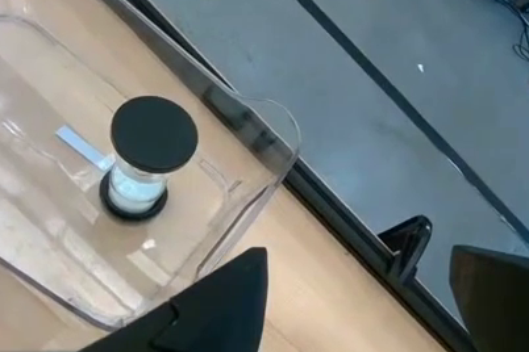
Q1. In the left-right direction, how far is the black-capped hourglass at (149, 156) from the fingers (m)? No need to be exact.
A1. That's 0.11 m to the left.

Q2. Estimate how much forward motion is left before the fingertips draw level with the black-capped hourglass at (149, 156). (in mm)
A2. Still 130 mm.

